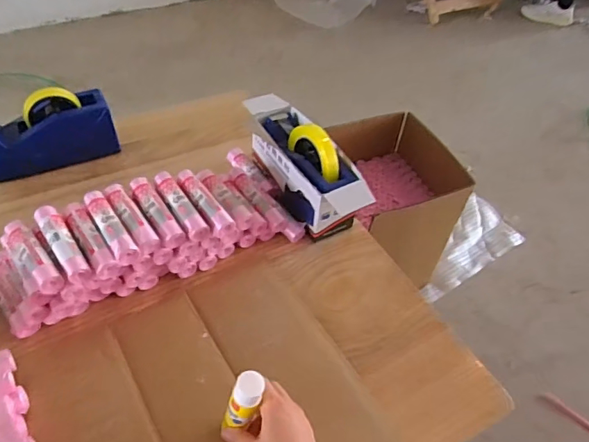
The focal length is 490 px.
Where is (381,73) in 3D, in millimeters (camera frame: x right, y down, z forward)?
(379, -643, 2126)

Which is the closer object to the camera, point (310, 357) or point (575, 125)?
point (310, 357)

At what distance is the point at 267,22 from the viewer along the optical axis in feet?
7.640

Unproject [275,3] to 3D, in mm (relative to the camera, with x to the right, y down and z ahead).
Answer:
(-99, -1121, 2504)

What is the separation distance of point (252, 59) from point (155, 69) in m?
0.410

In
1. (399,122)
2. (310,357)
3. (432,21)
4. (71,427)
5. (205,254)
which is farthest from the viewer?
(432,21)

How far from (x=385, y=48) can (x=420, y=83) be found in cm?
35.9

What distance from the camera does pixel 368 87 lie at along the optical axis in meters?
2.024

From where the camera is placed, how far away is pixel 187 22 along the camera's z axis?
7.339 ft

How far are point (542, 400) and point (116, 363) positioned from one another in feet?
3.112

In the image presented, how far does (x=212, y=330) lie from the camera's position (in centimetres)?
63.4

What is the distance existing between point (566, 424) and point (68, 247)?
3.492 feet

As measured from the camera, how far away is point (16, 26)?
83.29 inches

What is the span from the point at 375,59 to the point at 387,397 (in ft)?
6.221

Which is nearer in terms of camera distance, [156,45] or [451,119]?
[451,119]

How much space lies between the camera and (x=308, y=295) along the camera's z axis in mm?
690

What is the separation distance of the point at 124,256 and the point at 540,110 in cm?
178.3

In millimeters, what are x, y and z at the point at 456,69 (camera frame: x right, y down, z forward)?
(731, -681, 2206)

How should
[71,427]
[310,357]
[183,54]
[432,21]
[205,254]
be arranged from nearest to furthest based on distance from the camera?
[71,427] → [310,357] → [205,254] → [183,54] → [432,21]

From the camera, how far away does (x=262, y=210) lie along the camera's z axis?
0.731m

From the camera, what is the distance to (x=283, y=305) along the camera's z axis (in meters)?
0.676

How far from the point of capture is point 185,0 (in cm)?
234.6

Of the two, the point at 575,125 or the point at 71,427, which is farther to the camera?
the point at 575,125
